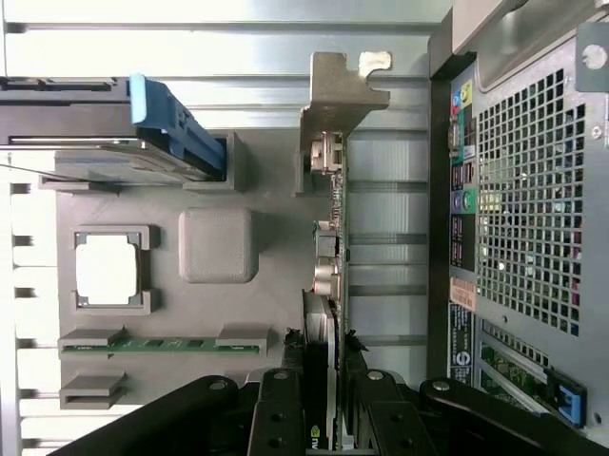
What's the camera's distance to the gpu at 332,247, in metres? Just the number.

0.147

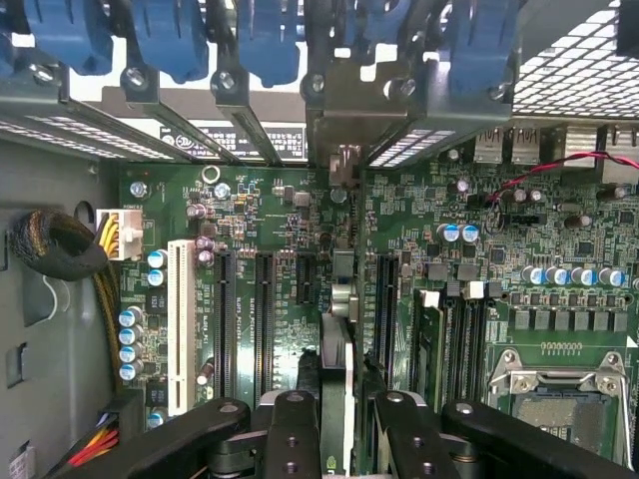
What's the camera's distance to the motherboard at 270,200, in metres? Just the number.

0.198

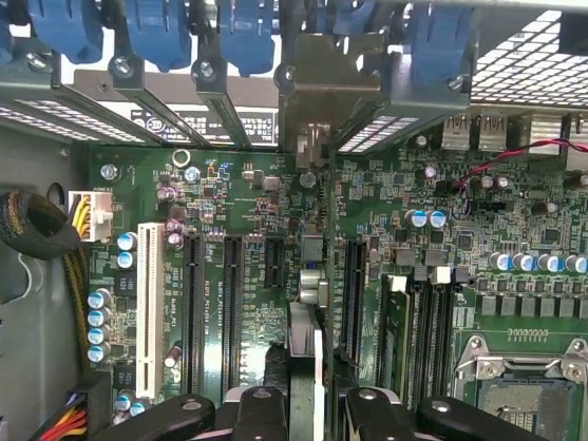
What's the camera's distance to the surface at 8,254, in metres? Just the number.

0.158

